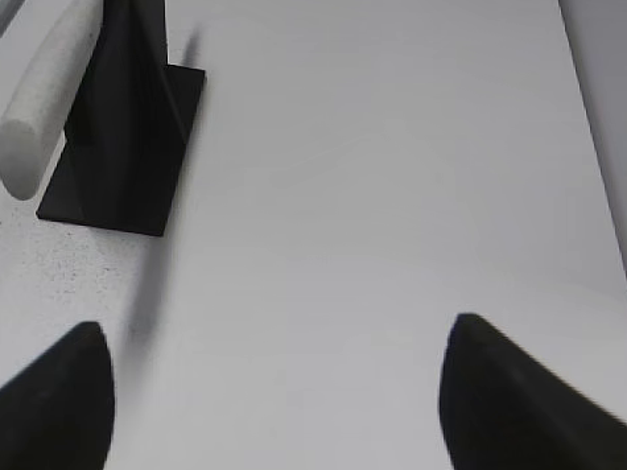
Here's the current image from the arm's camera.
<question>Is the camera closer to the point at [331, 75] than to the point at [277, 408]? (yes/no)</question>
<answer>no</answer>
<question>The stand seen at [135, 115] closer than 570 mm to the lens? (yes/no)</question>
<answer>yes</answer>
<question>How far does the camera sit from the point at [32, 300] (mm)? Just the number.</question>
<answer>364</answer>
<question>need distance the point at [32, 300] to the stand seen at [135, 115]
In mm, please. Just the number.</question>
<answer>126</answer>
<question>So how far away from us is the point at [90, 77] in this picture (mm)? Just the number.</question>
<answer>309</answer>
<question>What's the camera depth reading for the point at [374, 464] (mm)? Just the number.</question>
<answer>339</answer>
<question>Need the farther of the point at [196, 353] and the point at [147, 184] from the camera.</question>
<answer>point at [147, 184]</answer>
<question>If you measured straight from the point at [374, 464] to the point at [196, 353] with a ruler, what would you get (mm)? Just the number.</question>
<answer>112</answer>
